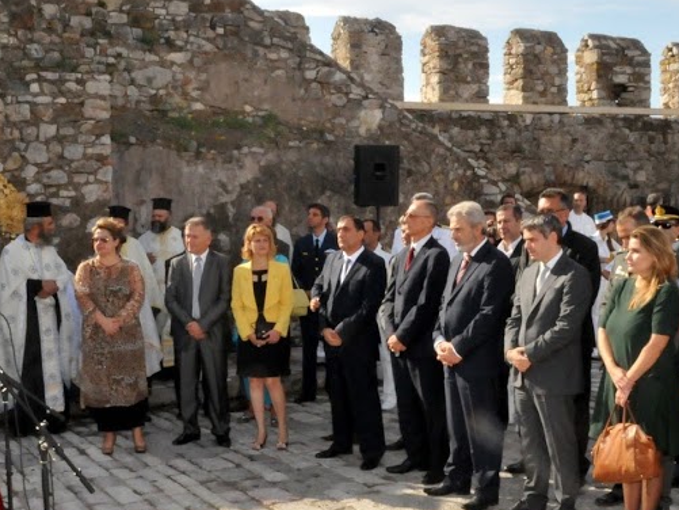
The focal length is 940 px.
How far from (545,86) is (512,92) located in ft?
1.81

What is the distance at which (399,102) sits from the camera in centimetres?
1535

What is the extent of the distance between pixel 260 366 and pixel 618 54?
11.6 m

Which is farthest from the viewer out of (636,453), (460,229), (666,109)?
(666,109)

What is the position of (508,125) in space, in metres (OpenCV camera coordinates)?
(2.62, -2.01, 15.16)

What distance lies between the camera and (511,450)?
313 inches

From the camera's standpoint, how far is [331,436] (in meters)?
8.22

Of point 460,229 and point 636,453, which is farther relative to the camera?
point 460,229

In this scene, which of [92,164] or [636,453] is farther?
[92,164]

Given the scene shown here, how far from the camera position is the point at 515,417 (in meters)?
7.23

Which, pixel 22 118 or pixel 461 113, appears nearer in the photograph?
pixel 22 118

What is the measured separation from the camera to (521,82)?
16.5 metres

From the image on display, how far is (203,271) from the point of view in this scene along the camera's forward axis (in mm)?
8128

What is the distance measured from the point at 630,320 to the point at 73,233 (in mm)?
6739

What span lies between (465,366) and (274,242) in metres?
2.83

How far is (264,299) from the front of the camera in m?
8.02

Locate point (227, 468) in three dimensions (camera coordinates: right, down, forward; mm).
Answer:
(-898, 1709, 7370)

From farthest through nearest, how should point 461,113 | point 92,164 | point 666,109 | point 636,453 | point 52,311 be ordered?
point 666,109 > point 461,113 > point 92,164 > point 52,311 > point 636,453

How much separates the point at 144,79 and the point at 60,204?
75.3 inches

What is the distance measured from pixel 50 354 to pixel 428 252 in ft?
12.9

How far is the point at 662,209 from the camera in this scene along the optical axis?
8002 millimetres

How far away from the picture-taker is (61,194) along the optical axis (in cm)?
1032

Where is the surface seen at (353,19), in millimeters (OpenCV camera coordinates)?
(196, -3776, 15404)
